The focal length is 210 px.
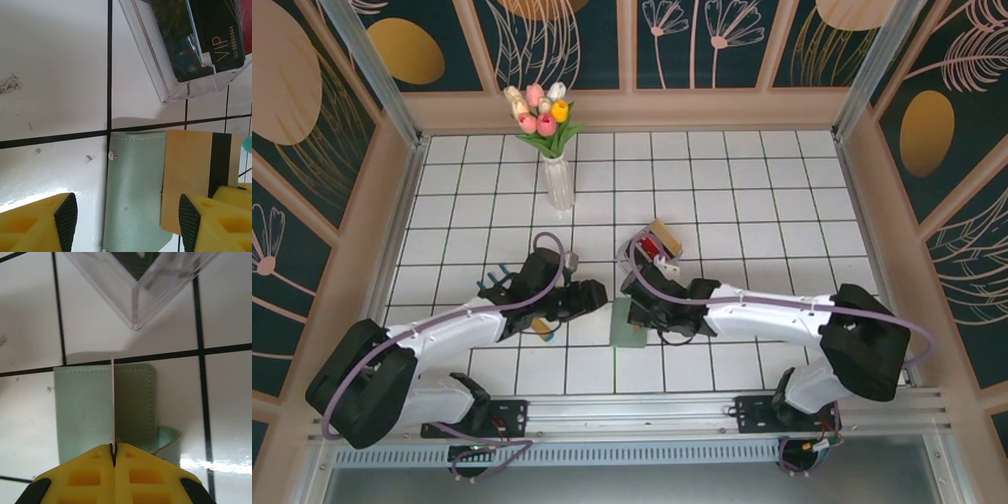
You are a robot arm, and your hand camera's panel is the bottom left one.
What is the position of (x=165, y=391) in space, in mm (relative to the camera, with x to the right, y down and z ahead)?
(26, 9, 140)

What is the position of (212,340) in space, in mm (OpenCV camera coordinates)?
(53, -23, 130)

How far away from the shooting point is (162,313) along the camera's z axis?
13.8 cm

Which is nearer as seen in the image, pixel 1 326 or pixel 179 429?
pixel 179 429

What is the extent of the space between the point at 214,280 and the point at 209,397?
7.0 centimetres

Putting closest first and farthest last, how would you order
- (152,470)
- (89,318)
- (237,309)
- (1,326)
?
(152,470) → (237,309) → (89,318) → (1,326)

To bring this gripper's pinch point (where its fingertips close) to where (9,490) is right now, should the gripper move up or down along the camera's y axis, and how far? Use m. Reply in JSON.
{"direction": "down", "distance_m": 0.074}

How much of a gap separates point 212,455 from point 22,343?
0.169m

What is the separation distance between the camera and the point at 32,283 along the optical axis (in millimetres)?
166

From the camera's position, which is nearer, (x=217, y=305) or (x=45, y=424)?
(x=217, y=305)

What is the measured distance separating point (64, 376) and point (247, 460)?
0.129 m

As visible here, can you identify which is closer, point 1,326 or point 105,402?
point 105,402

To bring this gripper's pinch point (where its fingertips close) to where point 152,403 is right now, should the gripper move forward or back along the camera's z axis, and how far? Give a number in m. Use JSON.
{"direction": "forward", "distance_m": 0.046}

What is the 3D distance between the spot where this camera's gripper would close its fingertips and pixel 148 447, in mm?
51

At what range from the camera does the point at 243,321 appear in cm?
12.5

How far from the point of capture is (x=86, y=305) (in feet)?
0.502

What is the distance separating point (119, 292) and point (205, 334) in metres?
0.064

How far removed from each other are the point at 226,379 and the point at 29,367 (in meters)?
0.150

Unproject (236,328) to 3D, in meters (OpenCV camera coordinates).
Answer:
(0.065, -0.029, 0.126)

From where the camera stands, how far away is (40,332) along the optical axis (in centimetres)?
16.7

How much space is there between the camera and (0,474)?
0.192m

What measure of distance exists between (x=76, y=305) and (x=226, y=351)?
0.109 meters

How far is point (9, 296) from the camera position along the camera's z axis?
0.174 meters

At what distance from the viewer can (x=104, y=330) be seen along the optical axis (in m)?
0.150

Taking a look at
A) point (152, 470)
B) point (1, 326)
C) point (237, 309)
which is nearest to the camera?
point (152, 470)

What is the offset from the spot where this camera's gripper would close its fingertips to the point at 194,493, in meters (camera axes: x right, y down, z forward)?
(0.024, -0.004, -0.036)

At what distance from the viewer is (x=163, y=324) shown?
138 mm
